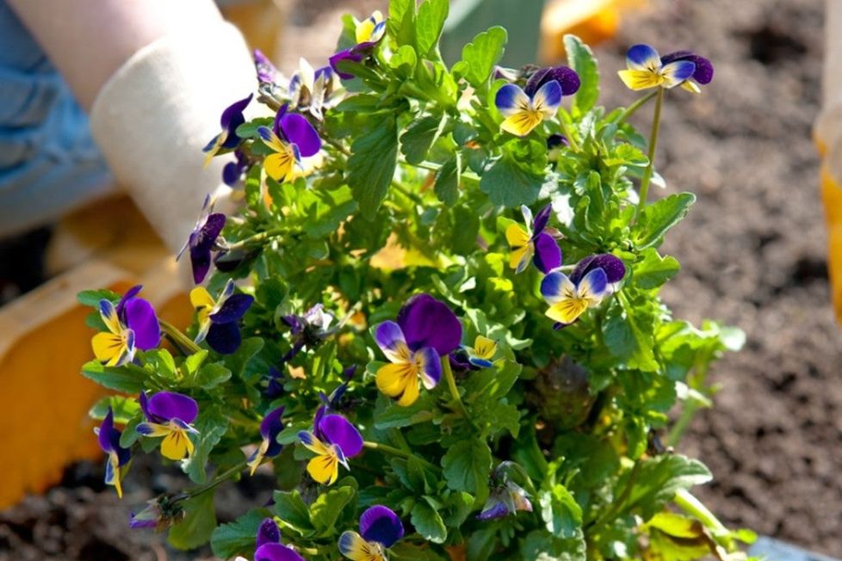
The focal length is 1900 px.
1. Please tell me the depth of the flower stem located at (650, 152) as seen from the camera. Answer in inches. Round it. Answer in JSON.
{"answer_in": 21}
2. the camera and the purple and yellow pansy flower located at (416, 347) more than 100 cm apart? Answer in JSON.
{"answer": false}
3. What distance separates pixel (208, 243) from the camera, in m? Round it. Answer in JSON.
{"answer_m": 0.53}
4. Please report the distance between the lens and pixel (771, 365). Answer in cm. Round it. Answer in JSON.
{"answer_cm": 82}
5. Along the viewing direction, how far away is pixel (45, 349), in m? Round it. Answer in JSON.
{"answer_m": 0.74}
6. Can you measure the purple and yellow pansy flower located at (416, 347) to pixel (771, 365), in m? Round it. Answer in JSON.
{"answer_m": 0.36}
